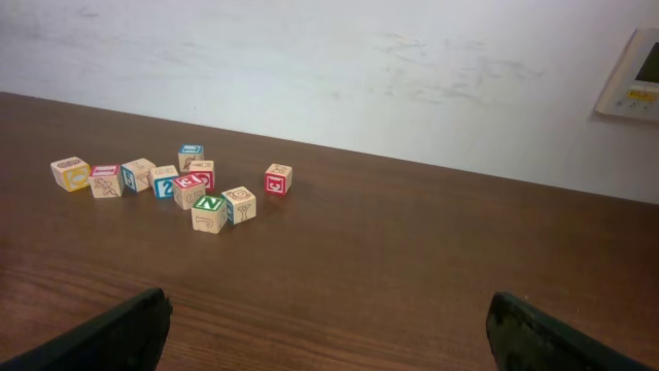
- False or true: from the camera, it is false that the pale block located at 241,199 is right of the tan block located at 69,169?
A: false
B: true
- A
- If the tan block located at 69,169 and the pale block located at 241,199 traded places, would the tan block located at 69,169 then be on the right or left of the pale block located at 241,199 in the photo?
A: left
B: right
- B
